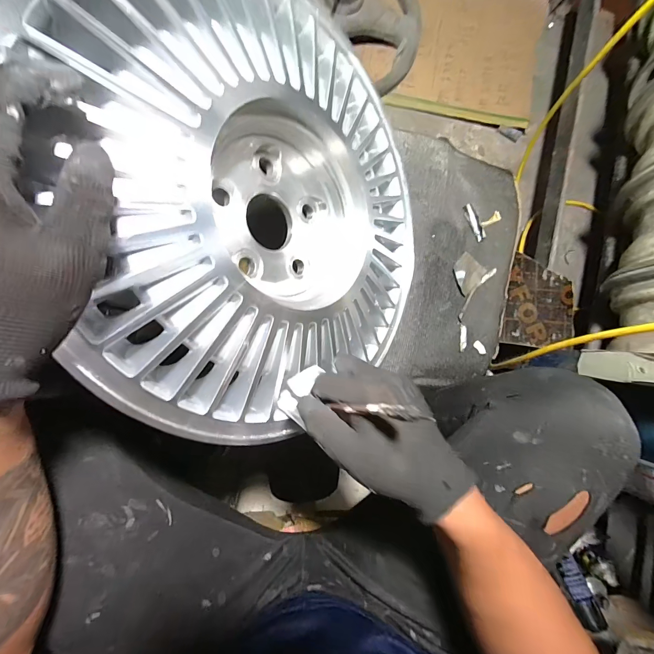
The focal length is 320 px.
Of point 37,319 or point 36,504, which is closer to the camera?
point 37,319

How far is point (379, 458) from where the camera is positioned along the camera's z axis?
0.228 metres

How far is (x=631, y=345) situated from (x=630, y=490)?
24.0 cm

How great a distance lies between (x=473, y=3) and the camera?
86.9 centimetres

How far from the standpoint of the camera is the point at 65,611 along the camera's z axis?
0.258 meters

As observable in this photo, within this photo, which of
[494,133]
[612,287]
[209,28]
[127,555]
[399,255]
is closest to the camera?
[209,28]

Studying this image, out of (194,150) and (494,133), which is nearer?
(194,150)

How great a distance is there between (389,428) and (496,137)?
943 millimetres

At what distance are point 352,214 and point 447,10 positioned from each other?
3.047 feet

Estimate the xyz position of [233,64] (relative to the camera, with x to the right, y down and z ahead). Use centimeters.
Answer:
(-7.2, -20.2, 24.5)

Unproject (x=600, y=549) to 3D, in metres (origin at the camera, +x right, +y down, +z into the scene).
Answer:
(0.583, 0.475, 0.676)

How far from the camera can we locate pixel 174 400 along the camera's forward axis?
0.235 metres

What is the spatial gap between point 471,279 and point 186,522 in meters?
0.596

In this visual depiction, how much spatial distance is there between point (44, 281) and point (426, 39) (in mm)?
1096

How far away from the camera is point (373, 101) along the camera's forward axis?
39.3 cm

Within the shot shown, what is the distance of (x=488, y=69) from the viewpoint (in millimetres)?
857

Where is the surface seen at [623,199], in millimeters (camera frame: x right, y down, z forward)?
(595, -255, 636)

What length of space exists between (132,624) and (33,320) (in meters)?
0.308

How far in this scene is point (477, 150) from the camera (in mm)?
858

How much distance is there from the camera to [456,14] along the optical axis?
2.828ft

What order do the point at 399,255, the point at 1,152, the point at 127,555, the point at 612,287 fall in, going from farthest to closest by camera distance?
the point at 612,287 > the point at 399,255 > the point at 127,555 > the point at 1,152

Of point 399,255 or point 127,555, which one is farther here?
point 399,255

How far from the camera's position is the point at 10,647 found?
203 mm
